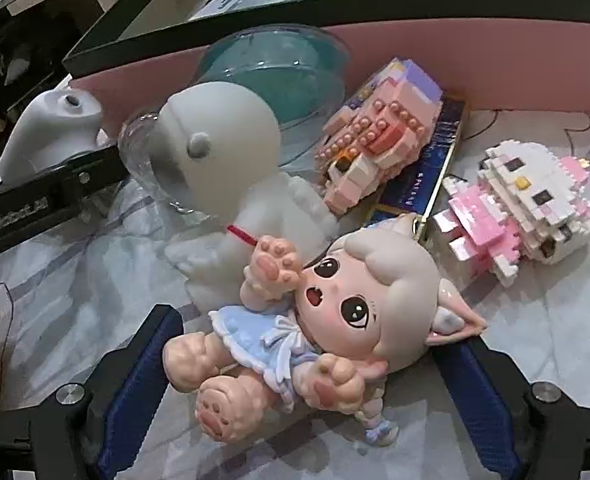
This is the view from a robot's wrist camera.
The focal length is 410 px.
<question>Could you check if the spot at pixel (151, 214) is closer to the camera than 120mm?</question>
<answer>no</answer>
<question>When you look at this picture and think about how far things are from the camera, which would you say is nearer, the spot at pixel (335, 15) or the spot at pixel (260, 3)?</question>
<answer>the spot at pixel (335, 15)</answer>
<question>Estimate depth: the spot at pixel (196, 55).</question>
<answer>167mm</answer>
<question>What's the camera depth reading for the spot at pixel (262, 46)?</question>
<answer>145mm</answer>
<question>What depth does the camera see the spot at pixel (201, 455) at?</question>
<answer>115mm</answer>
